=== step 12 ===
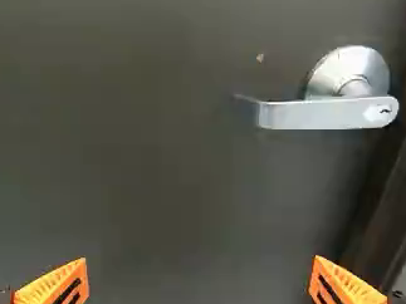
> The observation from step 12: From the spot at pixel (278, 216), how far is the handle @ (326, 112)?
approximately 16.5 cm
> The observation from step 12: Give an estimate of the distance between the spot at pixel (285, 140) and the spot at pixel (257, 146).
approximately 3.3 cm
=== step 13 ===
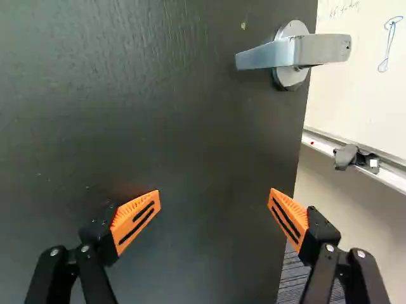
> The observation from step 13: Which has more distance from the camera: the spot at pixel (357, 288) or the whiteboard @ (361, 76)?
the whiteboard @ (361, 76)
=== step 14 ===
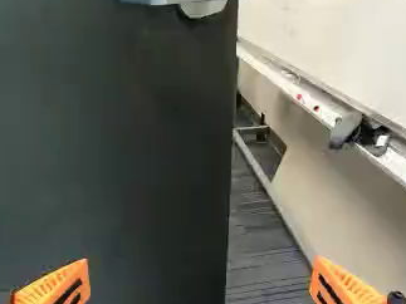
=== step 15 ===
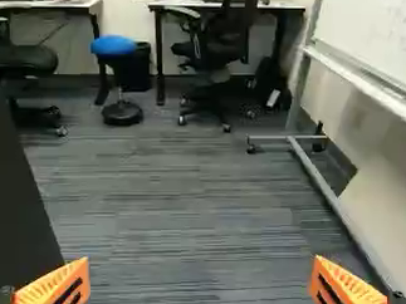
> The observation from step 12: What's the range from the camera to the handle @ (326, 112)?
approximately 27.3 cm
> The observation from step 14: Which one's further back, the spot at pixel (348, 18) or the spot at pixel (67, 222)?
the spot at pixel (348, 18)
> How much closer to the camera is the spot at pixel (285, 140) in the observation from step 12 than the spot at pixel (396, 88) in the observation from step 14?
36.1 cm
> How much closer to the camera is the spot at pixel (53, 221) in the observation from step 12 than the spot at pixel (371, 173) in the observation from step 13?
11.6 cm
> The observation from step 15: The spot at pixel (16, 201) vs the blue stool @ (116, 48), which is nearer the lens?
the spot at pixel (16, 201)
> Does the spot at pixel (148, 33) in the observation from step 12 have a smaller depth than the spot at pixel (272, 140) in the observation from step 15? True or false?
true
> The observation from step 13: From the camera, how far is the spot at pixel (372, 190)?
approximately 63.5 cm
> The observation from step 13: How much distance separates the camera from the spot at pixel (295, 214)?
approximately 13.1 cm
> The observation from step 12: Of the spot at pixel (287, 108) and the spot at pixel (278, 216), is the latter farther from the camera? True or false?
true
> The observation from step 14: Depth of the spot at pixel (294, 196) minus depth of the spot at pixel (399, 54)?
approximately 76.3 cm
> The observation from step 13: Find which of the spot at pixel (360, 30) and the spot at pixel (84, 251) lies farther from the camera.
the spot at pixel (360, 30)
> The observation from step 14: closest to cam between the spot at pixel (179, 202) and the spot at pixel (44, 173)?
the spot at pixel (44, 173)
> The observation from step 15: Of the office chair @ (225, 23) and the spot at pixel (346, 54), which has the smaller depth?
the spot at pixel (346, 54)
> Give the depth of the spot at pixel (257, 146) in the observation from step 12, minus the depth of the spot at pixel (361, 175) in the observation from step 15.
-114.3 cm
